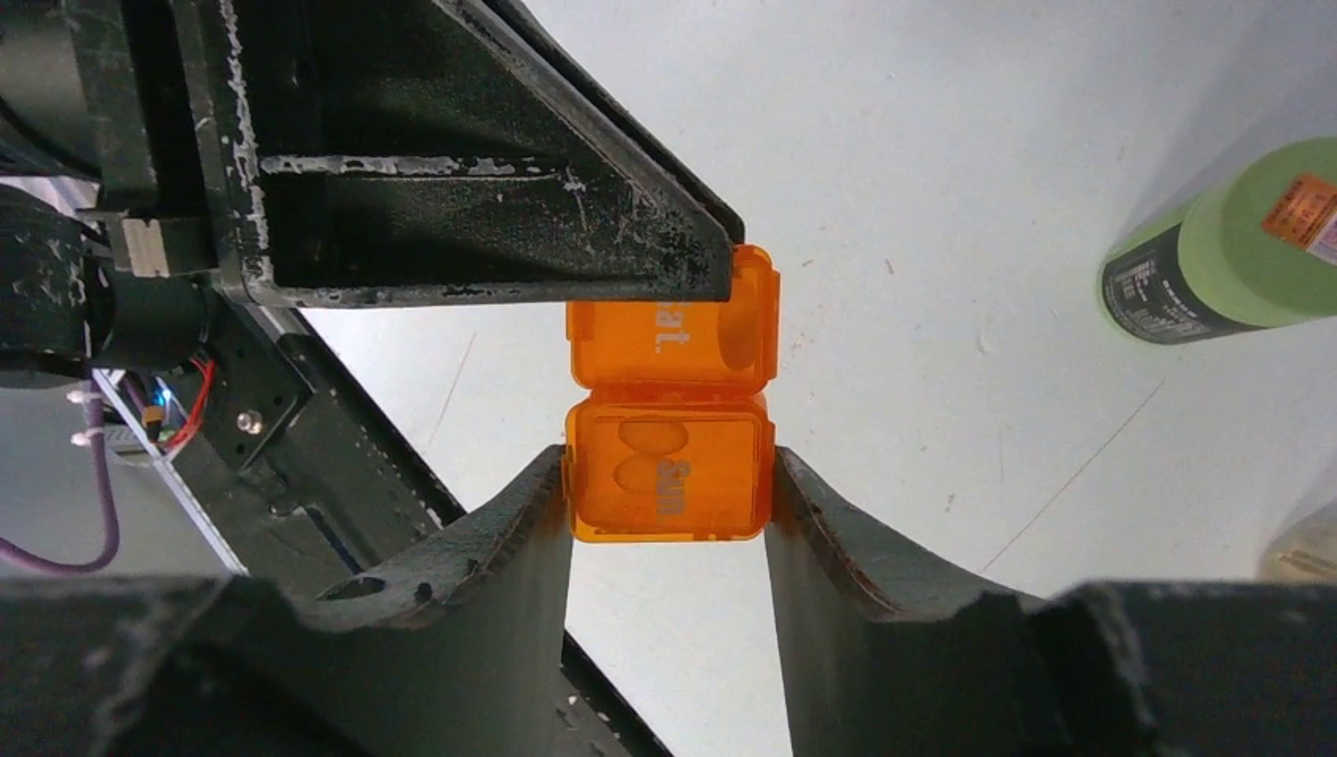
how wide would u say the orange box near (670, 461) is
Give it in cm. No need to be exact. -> approximately 3 cm
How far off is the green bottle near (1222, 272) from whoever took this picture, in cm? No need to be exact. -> approximately 19 cm
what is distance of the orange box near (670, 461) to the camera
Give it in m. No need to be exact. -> approximately 0.13 m
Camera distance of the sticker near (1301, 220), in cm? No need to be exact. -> approximately 18 cm
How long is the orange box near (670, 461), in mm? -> approximately 39 mm
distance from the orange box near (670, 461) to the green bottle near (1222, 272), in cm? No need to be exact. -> approximately 18 cm
